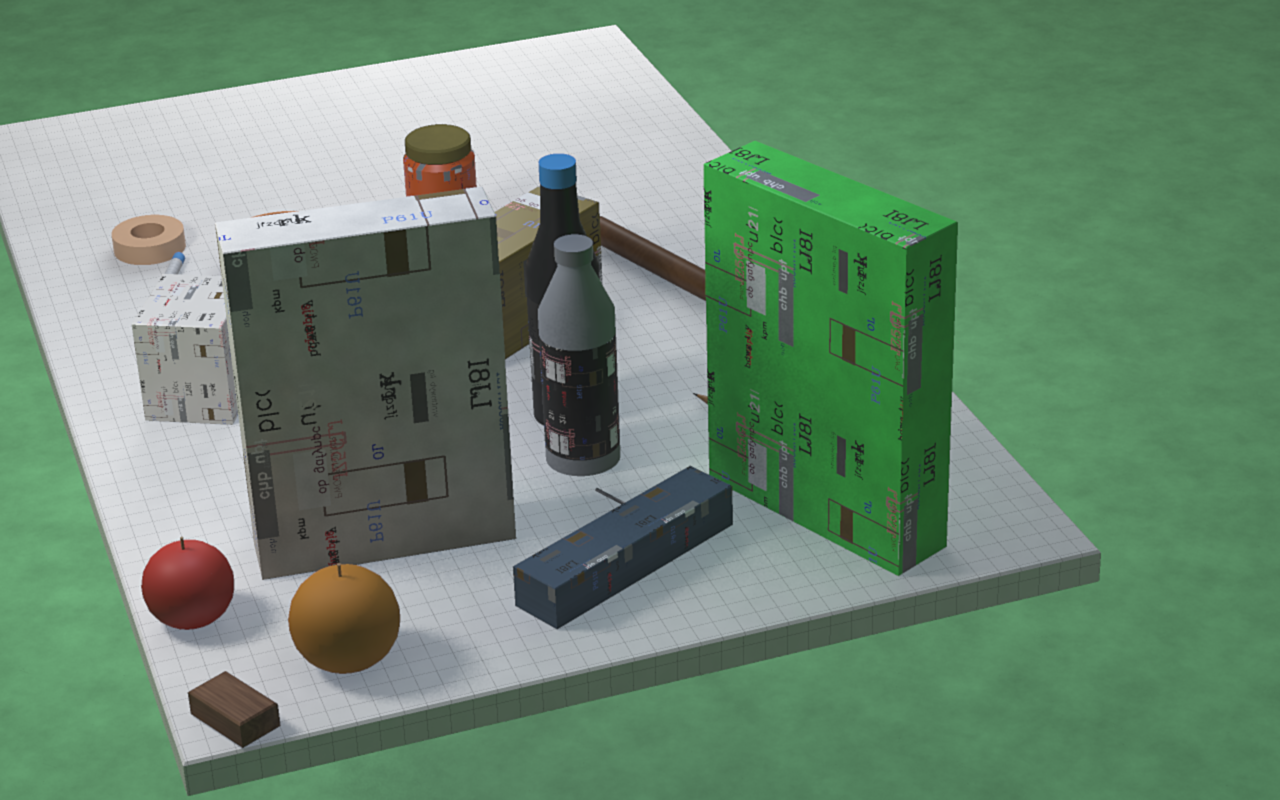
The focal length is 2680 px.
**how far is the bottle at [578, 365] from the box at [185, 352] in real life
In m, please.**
roughly 0.34 m

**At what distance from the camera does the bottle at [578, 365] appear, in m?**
roughly 2.10 m

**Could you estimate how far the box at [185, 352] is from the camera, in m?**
roughly 2.21 m

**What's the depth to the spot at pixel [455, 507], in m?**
roughly 2.05 m

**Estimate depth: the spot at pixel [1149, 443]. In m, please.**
roughly 3.34 m

